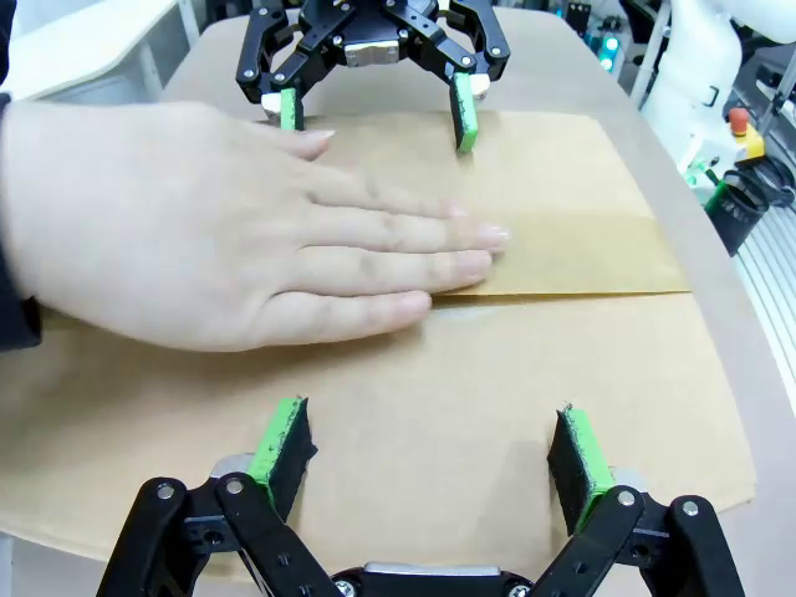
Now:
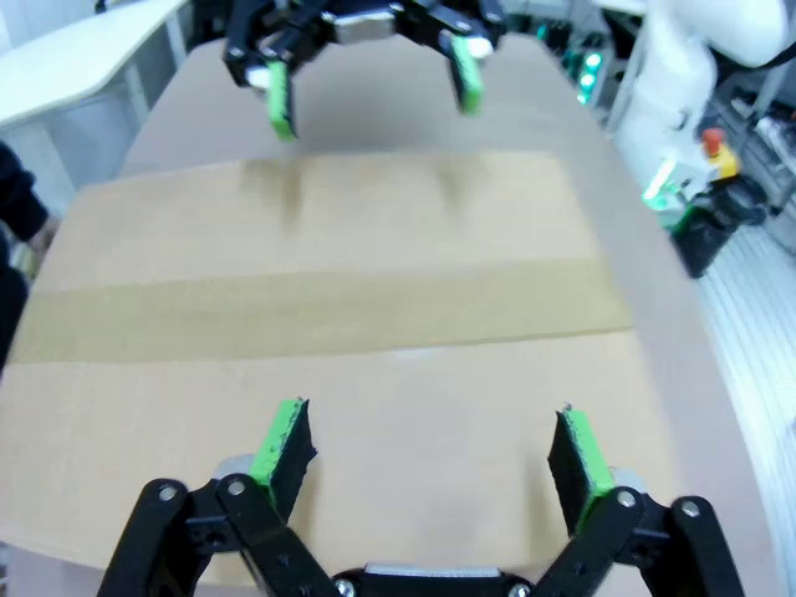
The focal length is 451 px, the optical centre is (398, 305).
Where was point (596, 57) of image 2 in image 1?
[614, 41]
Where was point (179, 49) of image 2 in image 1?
[192, 29]
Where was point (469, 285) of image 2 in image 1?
[515, 242]
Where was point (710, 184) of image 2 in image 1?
[738, 164]
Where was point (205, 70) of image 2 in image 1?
[220, 44]
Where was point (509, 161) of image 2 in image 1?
[548, 118]
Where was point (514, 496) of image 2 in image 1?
hidden
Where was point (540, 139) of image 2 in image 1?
[570, 110]
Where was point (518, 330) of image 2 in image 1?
[570, 290]
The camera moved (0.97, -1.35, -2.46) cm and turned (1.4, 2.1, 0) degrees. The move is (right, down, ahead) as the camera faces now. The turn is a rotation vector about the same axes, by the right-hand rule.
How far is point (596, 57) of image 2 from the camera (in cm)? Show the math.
Match in image 1: (614, 41)
Lens distortion: too large to triangulate
Depth: about 167.6 cm
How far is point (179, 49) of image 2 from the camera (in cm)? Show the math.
Match in image 1: (192, 29)
Lens distortion: too large to triangulate
Depth: about 127.0 cm
